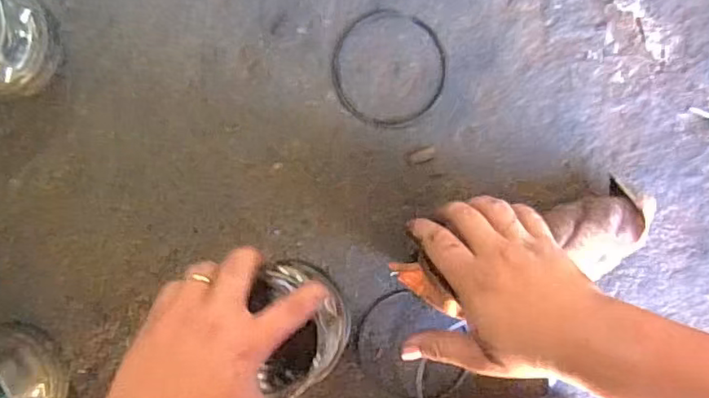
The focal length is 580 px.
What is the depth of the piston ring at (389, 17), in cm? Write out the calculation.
Opposite edges: (388, 7), (388, 129)
True size ≈ 10.5 cm
Size in pixels = 129 - 7 = 122 px
Depth = focal length · true size / size in pixels = 580 · 10.5 / 122 = 49.9 cm
